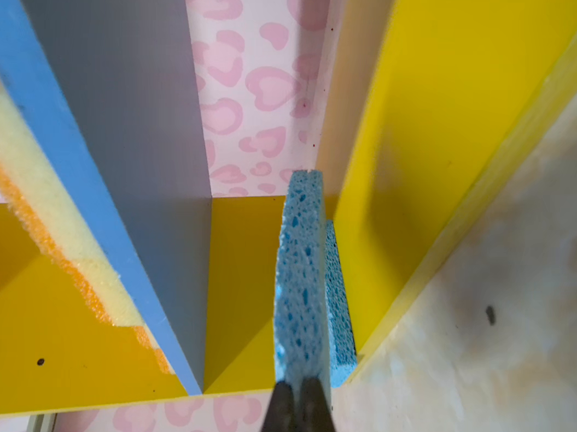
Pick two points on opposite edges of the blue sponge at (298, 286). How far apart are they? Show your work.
Real size: about 1.5 cm
Endpoints: (275, 287), (324, 286)
Size in pixels = sqrt((324 - 275)^2 + (287 - 286)^2) = 49 px
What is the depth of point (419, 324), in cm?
19.9
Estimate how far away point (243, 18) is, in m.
0.43
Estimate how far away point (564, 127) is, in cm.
10.5
